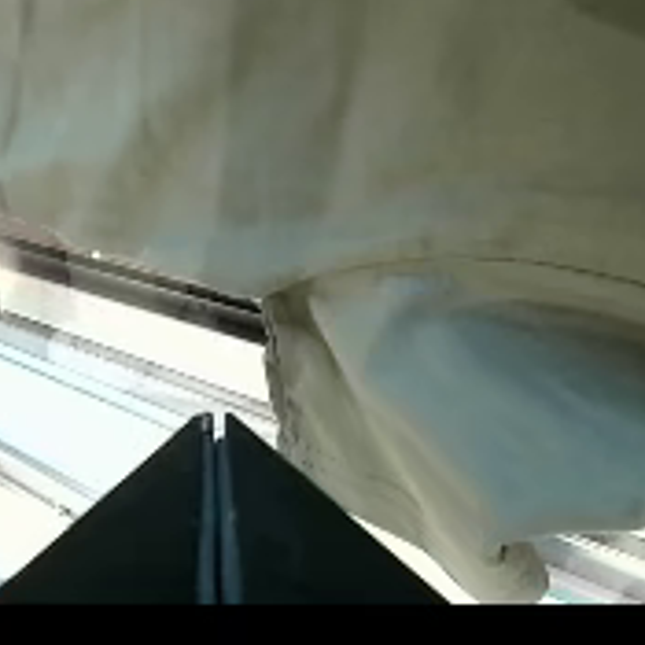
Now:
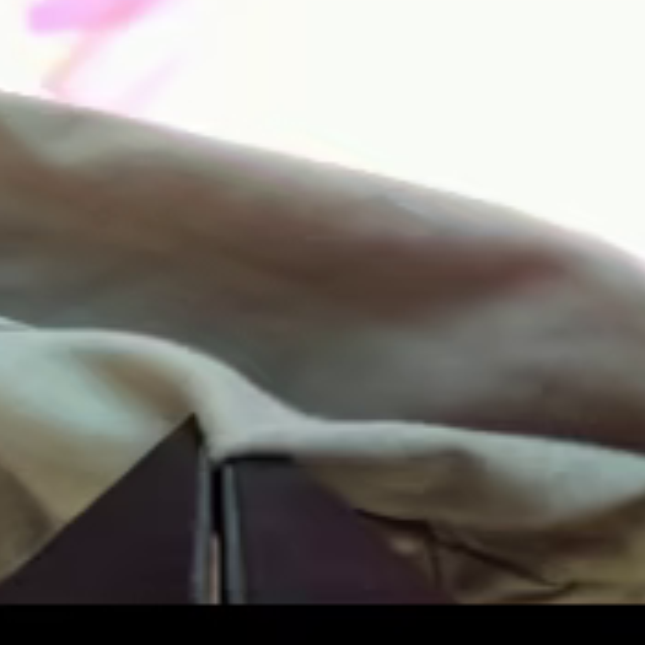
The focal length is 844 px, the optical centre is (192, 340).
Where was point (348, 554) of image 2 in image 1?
on the gripper
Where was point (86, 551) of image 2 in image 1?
on the gripper
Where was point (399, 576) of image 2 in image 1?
on the gripper
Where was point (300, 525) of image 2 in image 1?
on the gripper
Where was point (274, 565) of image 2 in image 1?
on the gripper
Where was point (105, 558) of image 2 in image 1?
on the gripper
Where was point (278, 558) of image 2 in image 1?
on the gripper
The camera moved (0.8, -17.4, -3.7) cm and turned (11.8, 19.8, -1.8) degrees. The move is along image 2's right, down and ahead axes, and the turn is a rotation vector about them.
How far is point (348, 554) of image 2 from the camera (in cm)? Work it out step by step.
Match in image 1: it moves with the camera, so can't triangulate
Depth by eye ≈ 10.9 cm
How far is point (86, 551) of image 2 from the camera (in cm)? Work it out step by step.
Match in image 1: it moves with the camera, so can't triangulate
Depth by eye ≈ 10.8 cm
